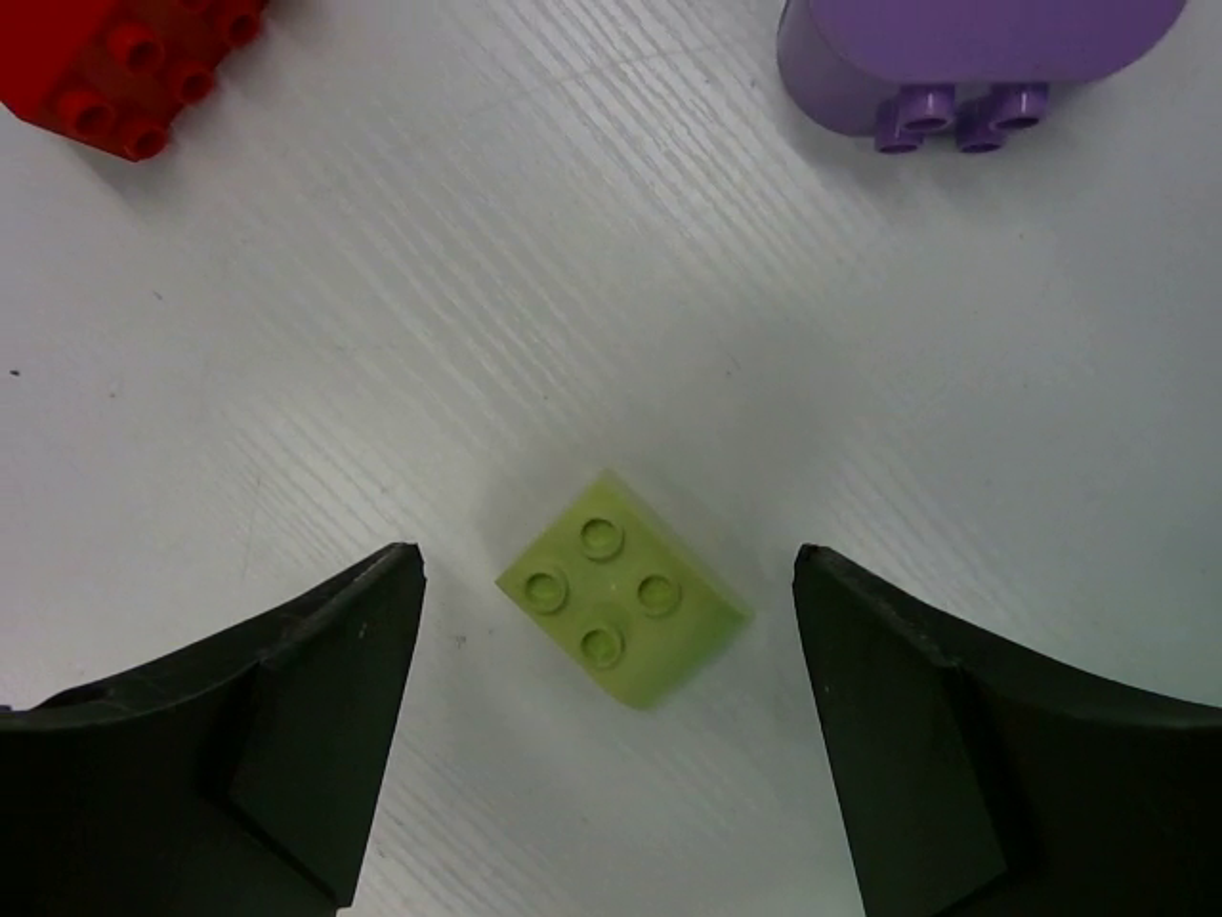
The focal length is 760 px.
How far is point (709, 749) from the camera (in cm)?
17.5
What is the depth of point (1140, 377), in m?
0.158
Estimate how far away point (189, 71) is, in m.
0.154
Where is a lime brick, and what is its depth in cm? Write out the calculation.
Position in the image: (608, 583)
Opposite edges: (551, 525), (695, 670)
Size in pixels = sqrt((695 - 551)^2 + (670 - 525)^2) = 204 px
Actual size ≈ 4.4 cm
Distance = focal length * actual size / size in pixels = 760 * 4.4 / 204 = 16.4 cm
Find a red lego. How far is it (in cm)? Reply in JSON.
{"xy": [100, 71], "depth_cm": 14.2}
